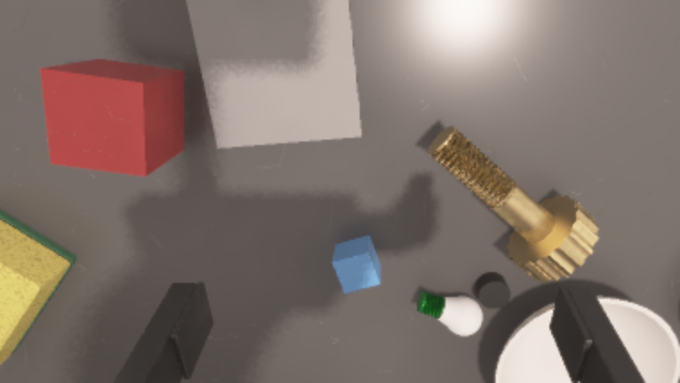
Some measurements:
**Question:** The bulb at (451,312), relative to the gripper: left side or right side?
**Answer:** Right

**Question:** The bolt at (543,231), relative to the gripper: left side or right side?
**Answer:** Right

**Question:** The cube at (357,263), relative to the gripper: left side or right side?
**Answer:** Left

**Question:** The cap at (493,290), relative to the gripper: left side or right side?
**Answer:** Right

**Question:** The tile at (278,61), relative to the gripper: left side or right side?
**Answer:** Left

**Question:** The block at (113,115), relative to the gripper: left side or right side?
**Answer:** Left

